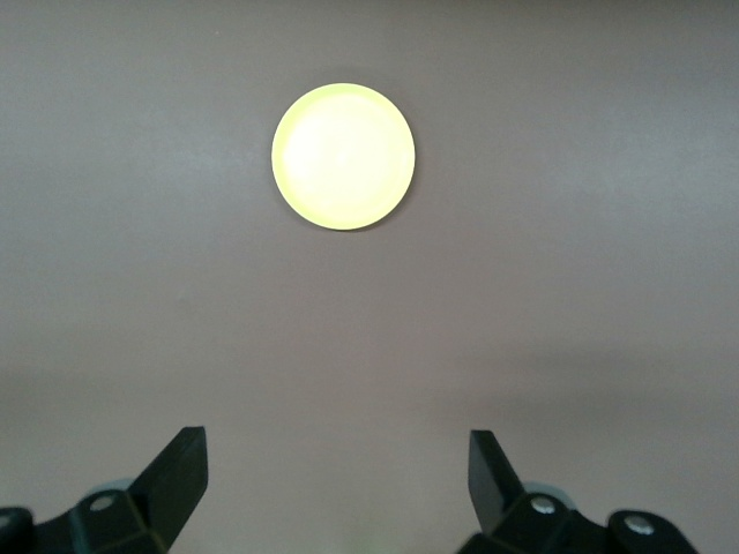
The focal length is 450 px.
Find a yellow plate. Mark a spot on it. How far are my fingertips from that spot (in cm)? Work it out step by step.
Where the fingertips would meet: at (342, 441), depth ≈ 16.4 cm
Yellow plate: at (344, 156), depth ≈ 58.9 cm
Forward = object depth - fingertip depth = 58.9 - 16.4 = 42.5 cm
Right of the fingertips ≈ -2.6 cm
Down from the fingertips ≈ -22.1 cm
Straight-line distance = sqrt(forward^2 + right^2 + down^2) = sqrt(42.5^2 + (-2.6)^2 + (-22.1)^2) = 48.0 cm
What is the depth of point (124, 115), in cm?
59.8
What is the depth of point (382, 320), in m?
0.62
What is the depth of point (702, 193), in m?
0.58
